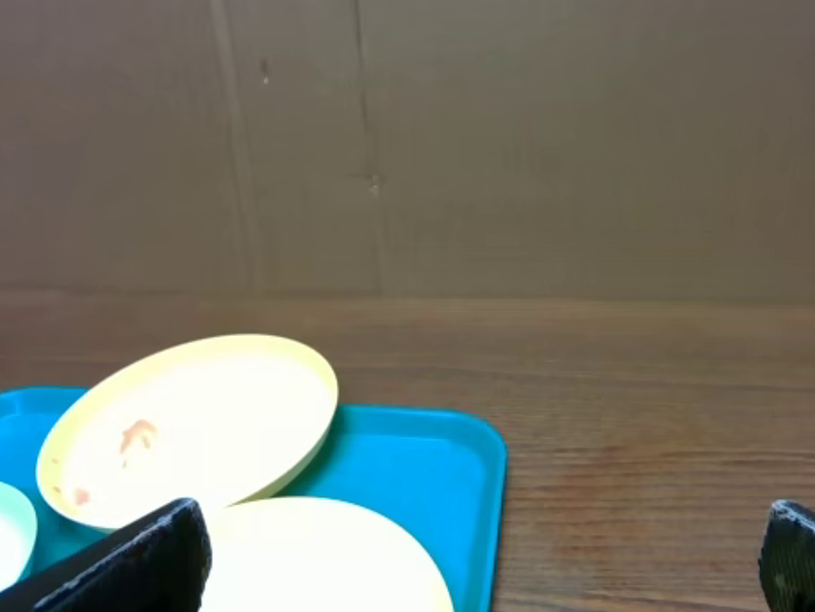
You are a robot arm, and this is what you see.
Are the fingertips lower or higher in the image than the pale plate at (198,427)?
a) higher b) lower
b
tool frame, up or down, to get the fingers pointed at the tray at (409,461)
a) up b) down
b
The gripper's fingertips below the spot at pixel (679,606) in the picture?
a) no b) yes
a
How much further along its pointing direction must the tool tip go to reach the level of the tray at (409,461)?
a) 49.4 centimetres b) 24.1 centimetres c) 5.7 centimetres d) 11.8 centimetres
b
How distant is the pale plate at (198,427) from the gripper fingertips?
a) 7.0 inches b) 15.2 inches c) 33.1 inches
b
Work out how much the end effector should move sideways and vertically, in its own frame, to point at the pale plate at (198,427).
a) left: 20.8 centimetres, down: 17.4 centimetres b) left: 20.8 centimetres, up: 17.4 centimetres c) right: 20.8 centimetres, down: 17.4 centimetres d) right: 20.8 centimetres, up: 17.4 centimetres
a
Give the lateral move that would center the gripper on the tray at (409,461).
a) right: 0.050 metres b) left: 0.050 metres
b
